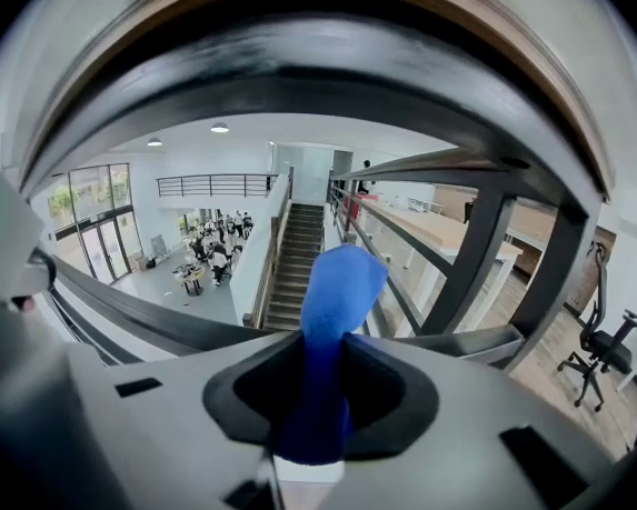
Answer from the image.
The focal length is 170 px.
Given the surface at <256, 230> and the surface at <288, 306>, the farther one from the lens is the surface at <288, 306>.
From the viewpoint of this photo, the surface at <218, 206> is 5.94m away.
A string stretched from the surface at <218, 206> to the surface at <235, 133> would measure 2.81m.
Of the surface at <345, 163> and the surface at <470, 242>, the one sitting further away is the surface at <345, 163>.
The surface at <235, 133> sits 4.83m from the camera.
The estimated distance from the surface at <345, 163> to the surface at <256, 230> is 5.61m.
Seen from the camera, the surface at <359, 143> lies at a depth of 4.91m.
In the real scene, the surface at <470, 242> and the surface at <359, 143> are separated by 6.07m, point to point.
